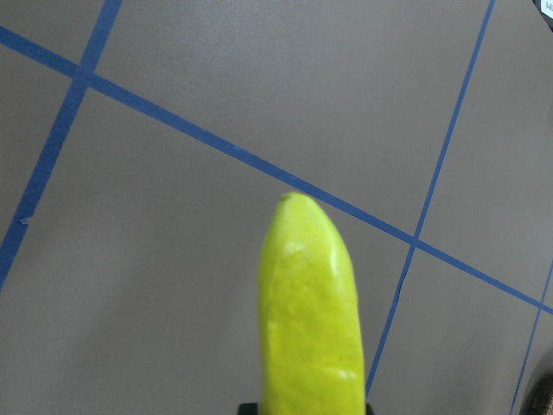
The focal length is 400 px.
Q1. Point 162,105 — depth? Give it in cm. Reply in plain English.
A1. Point 162,105 sits 30.4 centimetres from the camera.

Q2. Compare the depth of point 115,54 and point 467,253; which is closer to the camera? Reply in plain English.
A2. When point 115,54 and point 467,253 are compared by distance to the camera, the closer is point 115,54.

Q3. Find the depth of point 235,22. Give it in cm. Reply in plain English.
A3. The image puts point 235,22 at a depth of 32.9 centimetres.

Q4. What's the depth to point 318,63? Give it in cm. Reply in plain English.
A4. From the lens, point 318,63 is about 38.0 centimetres away.

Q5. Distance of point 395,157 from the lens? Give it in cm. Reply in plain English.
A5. From the lens, point 395,157 is about 45.7 centimetres away.

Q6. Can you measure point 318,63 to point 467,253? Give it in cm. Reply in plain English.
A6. The vector from point 318,63 to point 467,253 has a length of 35.6 centimetres.

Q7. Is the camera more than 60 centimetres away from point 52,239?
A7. no

